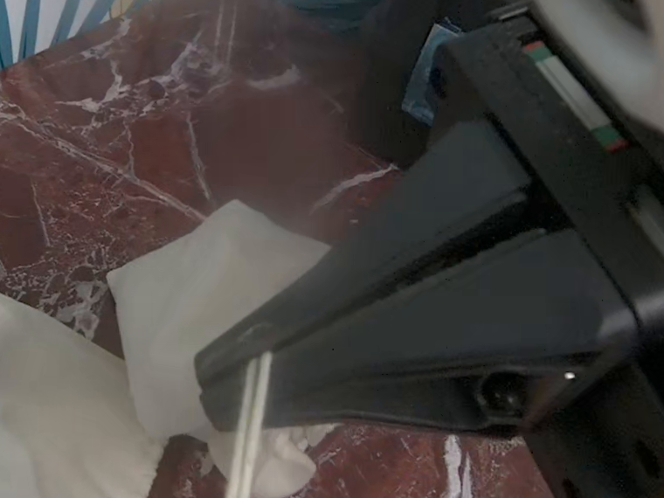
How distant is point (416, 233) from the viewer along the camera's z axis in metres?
0.126

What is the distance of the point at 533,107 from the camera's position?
0.133 m

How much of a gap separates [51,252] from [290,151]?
9.41 inches

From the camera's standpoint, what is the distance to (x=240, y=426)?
0.119m

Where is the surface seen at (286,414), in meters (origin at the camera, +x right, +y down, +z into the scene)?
(-0.011, 0.035, 0.134)

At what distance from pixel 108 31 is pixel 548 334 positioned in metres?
0.620

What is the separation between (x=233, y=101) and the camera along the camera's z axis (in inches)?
22.98

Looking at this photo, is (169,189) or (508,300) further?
(169,189)

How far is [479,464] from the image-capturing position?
0.416m

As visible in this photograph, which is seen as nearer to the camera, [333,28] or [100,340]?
[100,340]

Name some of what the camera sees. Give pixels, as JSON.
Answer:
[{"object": "drawstring", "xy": [240, 461]}]

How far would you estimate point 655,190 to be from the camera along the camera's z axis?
126 millimetres

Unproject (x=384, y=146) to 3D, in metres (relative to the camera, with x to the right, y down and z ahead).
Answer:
(0.044, -0.091, 0.571)

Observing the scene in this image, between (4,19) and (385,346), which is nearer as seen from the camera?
(385,346)

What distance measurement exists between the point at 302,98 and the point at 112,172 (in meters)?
0.220

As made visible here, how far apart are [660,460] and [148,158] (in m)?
0.451

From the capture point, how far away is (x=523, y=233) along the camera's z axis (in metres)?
0.135

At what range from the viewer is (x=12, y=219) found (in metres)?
0.427
